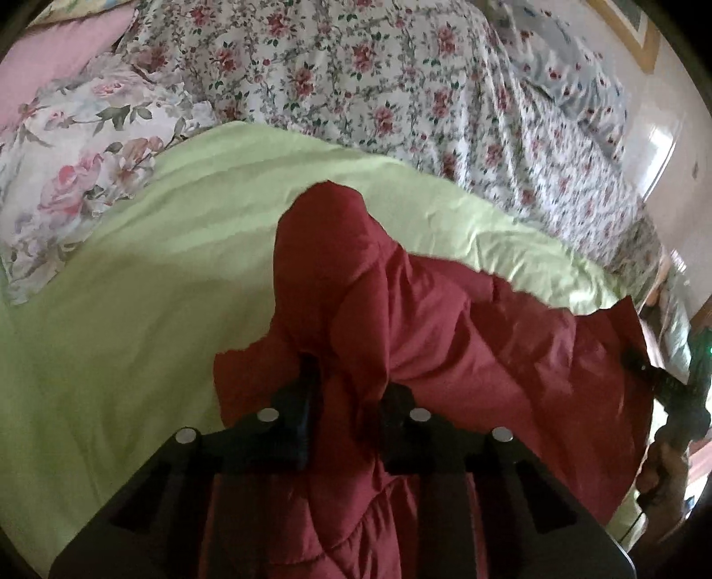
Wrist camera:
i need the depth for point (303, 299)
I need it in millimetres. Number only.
120
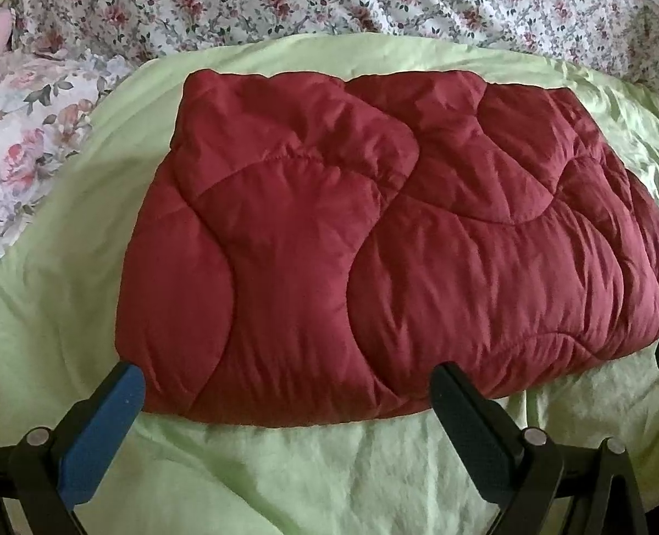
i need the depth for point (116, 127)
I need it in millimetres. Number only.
401
